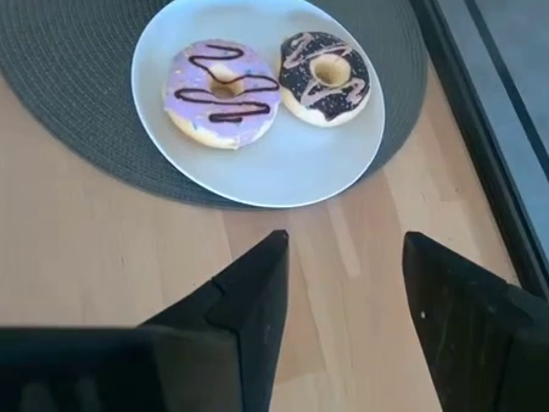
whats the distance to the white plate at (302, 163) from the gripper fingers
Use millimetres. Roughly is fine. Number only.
204

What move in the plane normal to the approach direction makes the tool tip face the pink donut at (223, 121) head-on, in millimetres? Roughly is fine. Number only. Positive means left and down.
(+74, -6)

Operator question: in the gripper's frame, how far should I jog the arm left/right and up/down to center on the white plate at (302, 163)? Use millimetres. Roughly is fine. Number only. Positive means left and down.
(+20, +32)

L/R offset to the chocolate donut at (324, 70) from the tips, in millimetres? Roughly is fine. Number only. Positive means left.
+3

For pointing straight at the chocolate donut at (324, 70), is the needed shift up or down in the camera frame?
up

